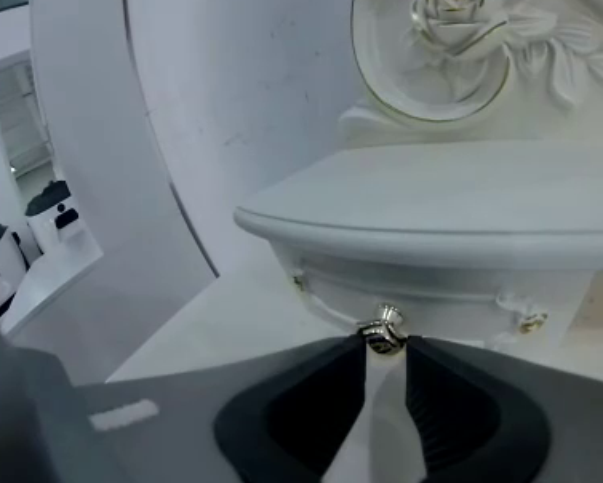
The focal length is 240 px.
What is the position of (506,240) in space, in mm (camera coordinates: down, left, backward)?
(1, -55, -50)

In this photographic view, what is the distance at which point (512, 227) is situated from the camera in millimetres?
52

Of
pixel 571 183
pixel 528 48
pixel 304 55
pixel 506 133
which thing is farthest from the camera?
pixel 304 55

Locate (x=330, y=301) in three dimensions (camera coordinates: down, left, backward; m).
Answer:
(0.036, -0.016, -0.144)

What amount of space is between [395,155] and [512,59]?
10.6 cm

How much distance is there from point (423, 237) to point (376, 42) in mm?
175

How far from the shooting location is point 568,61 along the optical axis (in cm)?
6.2

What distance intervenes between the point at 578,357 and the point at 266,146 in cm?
41.5

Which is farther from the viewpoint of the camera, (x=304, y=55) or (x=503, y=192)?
(x=304, y=55)

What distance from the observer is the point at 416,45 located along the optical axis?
0.413ft

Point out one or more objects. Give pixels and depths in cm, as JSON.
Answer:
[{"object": "small drawer", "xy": [434, 296], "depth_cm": 9.6}]

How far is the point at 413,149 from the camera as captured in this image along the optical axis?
0.153 meters

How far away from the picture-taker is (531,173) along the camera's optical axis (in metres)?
0.073

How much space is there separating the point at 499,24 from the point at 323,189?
0.149 metres

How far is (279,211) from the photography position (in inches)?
4.76

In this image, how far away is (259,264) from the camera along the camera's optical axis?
0.278 m

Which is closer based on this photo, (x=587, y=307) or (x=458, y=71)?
(x=587, y=307)

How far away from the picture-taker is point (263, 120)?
0.341 metres
